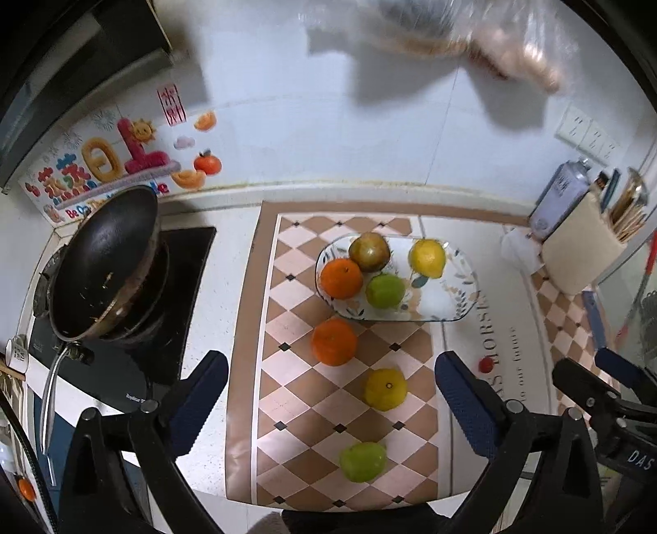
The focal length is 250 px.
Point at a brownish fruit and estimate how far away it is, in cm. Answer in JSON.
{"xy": [368, 251], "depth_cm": 38.0}
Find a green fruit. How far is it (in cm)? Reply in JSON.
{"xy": [385, 291], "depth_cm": 35.3}
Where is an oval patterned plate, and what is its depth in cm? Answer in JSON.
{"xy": [460, 296], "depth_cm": 39.5}
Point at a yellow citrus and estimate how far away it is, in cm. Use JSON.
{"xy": [386, 388], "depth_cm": 28.6}
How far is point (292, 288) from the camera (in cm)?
42.0
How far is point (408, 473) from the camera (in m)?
0.270
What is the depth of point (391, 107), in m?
0.337
